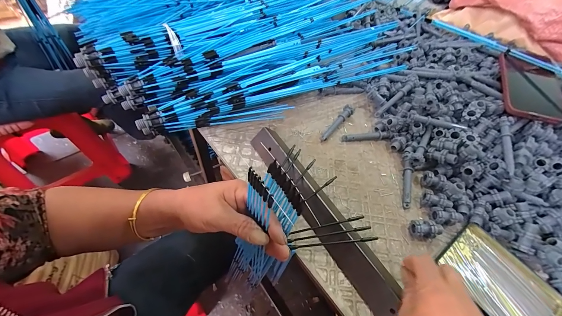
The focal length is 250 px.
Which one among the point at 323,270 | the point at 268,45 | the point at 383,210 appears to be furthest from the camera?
the point at 268,45

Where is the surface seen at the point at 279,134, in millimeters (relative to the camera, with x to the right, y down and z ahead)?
(-3, -40, 430)

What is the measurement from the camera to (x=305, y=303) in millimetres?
983

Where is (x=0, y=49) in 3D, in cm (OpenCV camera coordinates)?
(-87.3, -33.8, 77.0)

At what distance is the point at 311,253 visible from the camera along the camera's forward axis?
12.47 inches

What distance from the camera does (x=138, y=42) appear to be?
40.4 centimetres

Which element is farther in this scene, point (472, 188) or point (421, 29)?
point (421, 29)

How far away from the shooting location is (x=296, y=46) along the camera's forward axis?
45.2 centimetres

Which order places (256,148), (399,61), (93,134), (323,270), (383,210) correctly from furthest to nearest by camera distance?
(93,134), (399,61), (256,148), (383,210), (323,270)

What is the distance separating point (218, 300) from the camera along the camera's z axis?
3.116 ft

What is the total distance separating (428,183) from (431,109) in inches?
5.16

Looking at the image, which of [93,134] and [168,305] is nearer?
[168,305]

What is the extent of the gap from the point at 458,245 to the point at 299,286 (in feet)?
2.555

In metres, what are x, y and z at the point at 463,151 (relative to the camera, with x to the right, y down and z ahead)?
(0.273, -0.009, 0.381)

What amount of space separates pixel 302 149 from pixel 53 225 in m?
0.336

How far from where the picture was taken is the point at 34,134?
4.192 ft

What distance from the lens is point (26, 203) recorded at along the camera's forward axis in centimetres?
27.0

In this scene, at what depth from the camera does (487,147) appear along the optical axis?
15.88 inches

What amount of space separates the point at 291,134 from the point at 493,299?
34.3 cm

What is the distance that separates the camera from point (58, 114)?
84.8 cm

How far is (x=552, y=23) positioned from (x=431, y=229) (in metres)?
0.473

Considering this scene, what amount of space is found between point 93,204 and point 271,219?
21.8cm

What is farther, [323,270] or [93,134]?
[93,134]
